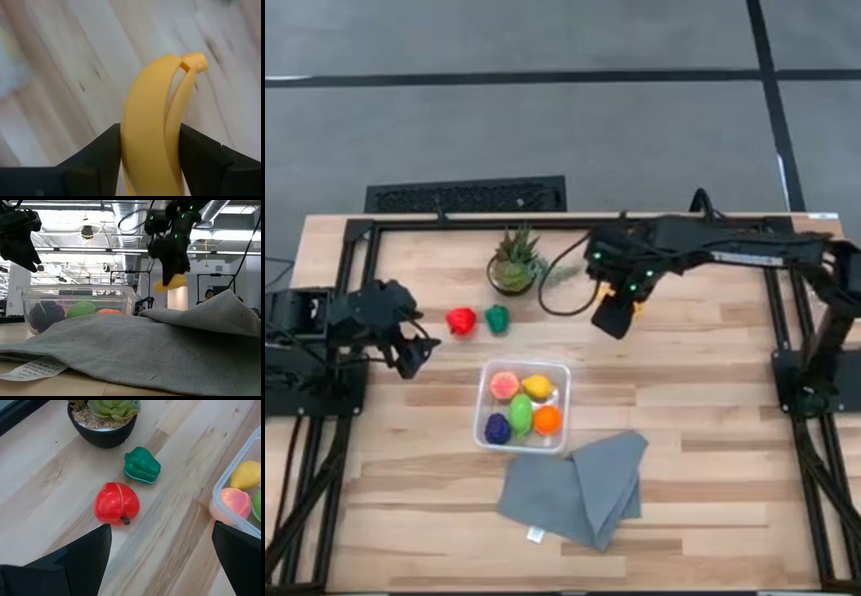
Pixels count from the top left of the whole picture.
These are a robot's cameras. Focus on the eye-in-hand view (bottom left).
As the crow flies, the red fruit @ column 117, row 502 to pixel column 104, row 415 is 11.9 centimetres.
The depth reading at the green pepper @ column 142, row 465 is 25.1 centimetres.
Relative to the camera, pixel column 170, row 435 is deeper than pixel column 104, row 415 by 8.1 centimetres.
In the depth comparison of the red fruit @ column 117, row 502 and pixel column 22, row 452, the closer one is the red fruit @ column 117, row 502.
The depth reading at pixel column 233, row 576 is 8.1 centimetres.
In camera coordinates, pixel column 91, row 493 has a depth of 27.4 centimetres.
